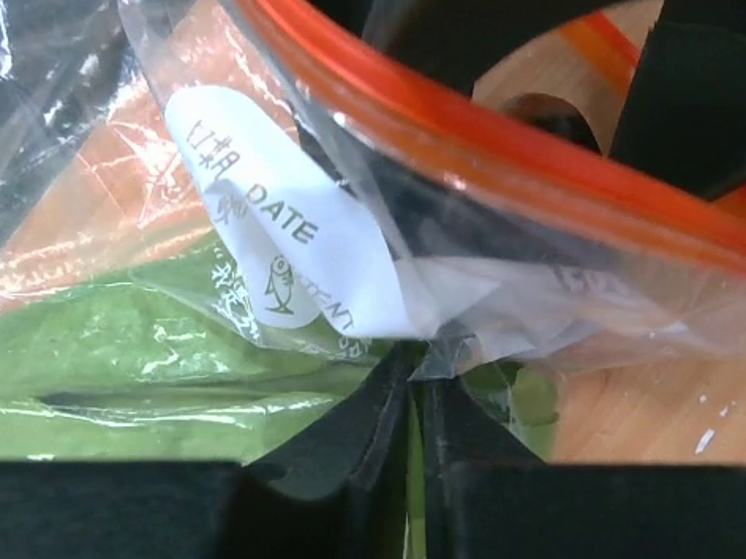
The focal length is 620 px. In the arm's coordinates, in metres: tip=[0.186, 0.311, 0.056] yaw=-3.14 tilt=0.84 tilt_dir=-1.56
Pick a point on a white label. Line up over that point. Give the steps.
White label: at (308, 248)
Where the gripper would land: (426, 339)
Gap right in the picture: about -0.013 m
Gap up in the picture: about 0.026 m
Picture right, in the arm's axes = (cos(yaw), sin(yaw)) = (cos(-3.14), sin(-3.14)) = (-1.000, -0.002)
Picture up, in the arm's axes = (-sin(yaw), cos(yaw)) = (0.002, -1.000)
Move = gap right * picture right + gap up * picture up = -0.013 * (-1.000, -0.002) + 0.026 * (0.002, -1.000) = (0.013, -0.026) m
Target = tip + move = (0.186, 0.311) + (0.013, -0.026) = (0.199, 0.285) m
Length of the move = sqrt(0.013^2 + (-0.026)^2) = 0.029 m
Lined up already (within 0.02 m)? 0.029 >= 0.02, so no
